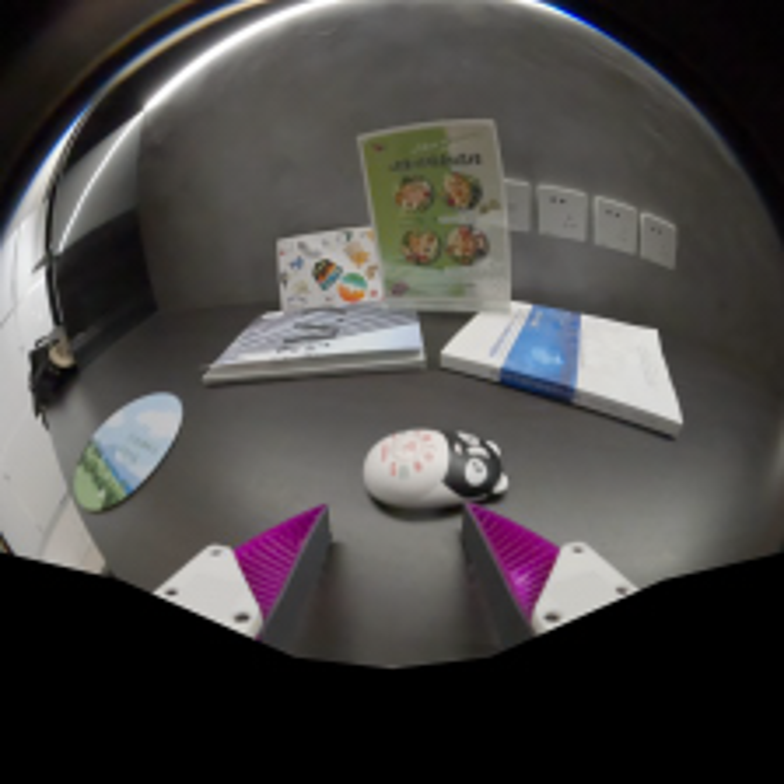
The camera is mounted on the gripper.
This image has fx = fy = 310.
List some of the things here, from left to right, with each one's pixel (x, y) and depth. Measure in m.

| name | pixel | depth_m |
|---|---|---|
| white patterned card | [334, 267] | 0.535 |
| white and blue book | [362, 337] | 0.417 |
| white panda computer mouse | [404, 467] | 0.201 |
| green food leaflet | [435, 190] | 0.375 |
| white wall socket | [516, 194] | 0.393 |
| white wall socket | [561, 211] | 0.380 |
| white and blue book | [617, 369] | 0.291 |
| white wall socket | [617, 225] | 0.348 |

